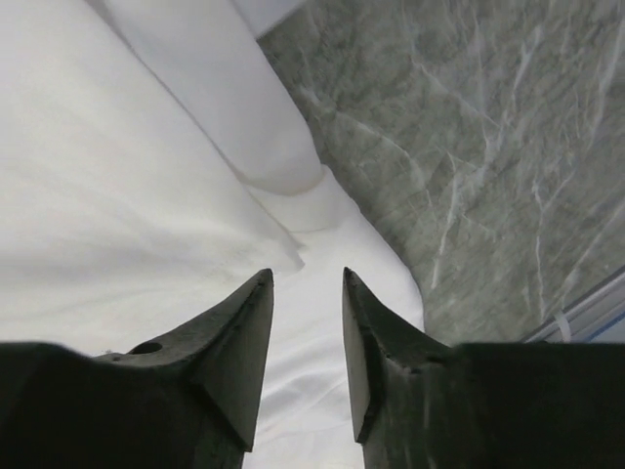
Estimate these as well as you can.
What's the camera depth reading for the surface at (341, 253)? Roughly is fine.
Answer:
19 centimetres.
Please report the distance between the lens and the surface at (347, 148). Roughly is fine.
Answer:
17 centimetres.
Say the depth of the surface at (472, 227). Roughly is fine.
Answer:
23 centimetres.
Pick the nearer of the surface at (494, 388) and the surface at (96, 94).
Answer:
The surface at (494, 388).
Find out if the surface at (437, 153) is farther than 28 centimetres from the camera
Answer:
No.
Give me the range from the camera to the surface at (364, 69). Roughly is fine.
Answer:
15 centimetres.
